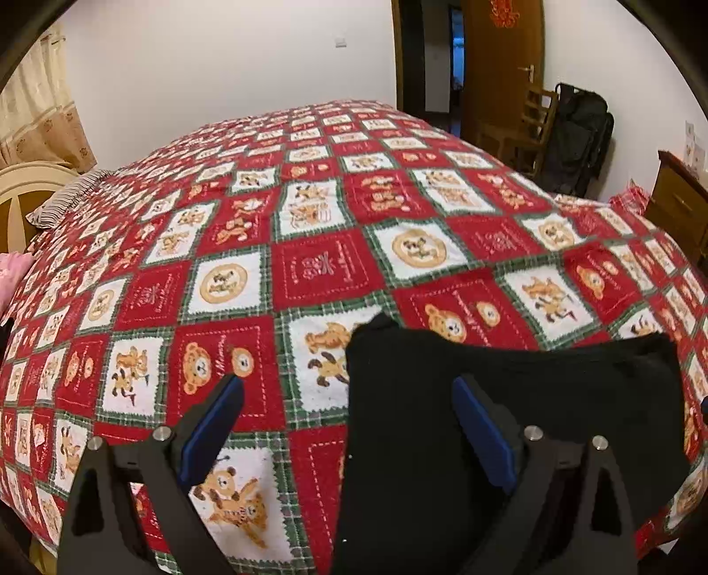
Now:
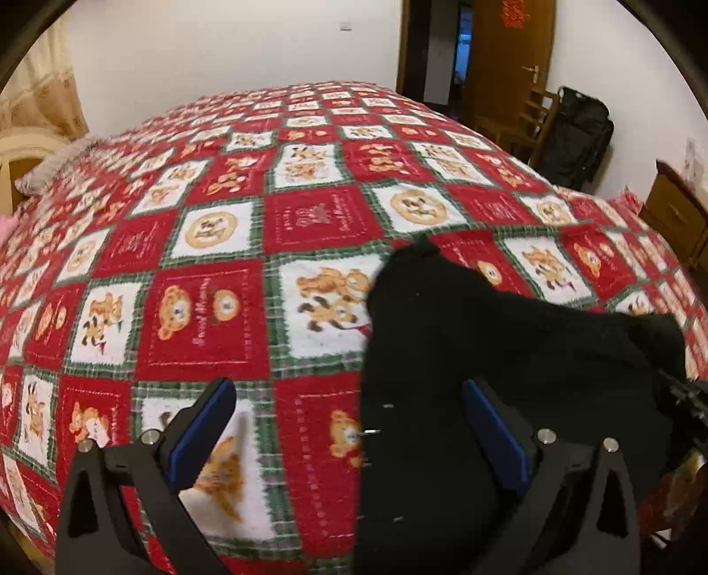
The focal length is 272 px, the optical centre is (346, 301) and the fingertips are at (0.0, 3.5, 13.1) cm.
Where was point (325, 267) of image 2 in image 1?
[331, 322]
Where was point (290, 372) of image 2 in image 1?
[303, 424]
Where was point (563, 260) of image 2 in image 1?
[564, 287]
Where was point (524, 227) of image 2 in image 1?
[524, 259]
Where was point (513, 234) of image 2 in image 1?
[513, 268]
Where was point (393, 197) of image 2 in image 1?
[394, 239]
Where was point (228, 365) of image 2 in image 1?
[249, 418]
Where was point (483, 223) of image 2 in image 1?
[483, 261]
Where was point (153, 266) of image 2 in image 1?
[172, 322]
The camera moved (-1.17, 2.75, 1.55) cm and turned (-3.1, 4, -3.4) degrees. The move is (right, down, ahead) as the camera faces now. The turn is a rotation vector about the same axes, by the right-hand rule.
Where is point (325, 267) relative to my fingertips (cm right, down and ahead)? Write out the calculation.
Same point in image 1: (331, 322)
Lens distortion: small
Without the rotation = (331, 322) rotated by (3.1, -4, 3.4) degrees = (311, 306)
Disparity in y = 306 - 267 = 39 px
Pixels from centre = 306 - 301 = 5 px
Depth = (focal length · move down - pixels from centre · move ahead) / disparity = (272 · 2.75 - 5 · 1.55) / 39 = (748 - 7.75) / 39 = 740.25 / 39 = 19.0 cm
Right of the camera = (x - centre x) · depth / focal length = (325 - 346) · 19.0 / 272 = -1.5 cm
Down from the camera = (y - centre y) · depth / focal length = (267 - 301) · 19.0 / 272 = -2.4 cm
Offset = (right, down, depth) - fingertips = (-1.5, -2.4, 19.0) - (0.0, 3.5, 13.1) = (-1.5, -5.9, 5.9) cm
Between the fingers? no
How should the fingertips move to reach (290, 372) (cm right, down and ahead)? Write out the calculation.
Same point in image 1: (303, 424)
Lens distortion: too large to triangulate
Depth ≈ 14.1 cm
Right of the camera ≈ -3.0 cm
Down from the camera ≈ 3.8 cm
Offset = (right, down, depth) - fingertips = (-3.0, 3.8, 14.1) - (0.0, 3.5, 13.1) = (-3.0, 0.3, 1.0) cm
Between the fingers? maybe
